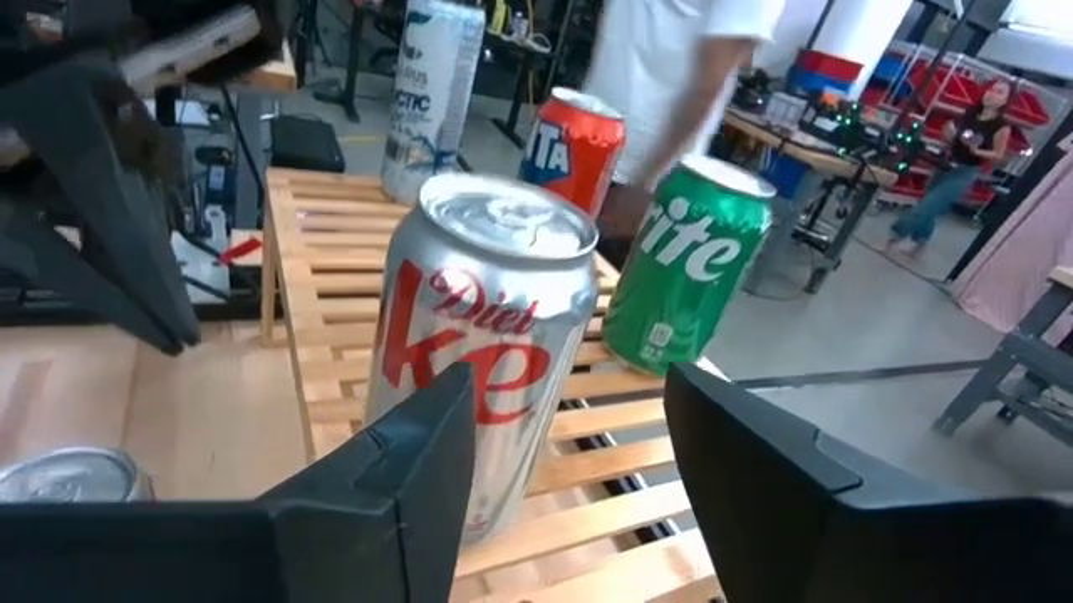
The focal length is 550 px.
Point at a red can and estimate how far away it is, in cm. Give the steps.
Location: (575, 144)
Edge pixels: (530, 134), (613, 164)
Apparent size = sqrt((613 - 530)**2 + (164 - 134)**2) = 88 px
Physical size ~ 6.0 cm
Depth = focal length * physical size / apparent size = 550 * 6.0 / 88 = 37.5 cm
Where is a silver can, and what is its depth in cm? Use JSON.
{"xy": [490, 278], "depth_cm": 14.1}
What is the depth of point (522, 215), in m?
0.162
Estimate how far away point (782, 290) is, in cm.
335.2
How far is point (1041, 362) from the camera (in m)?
2.143
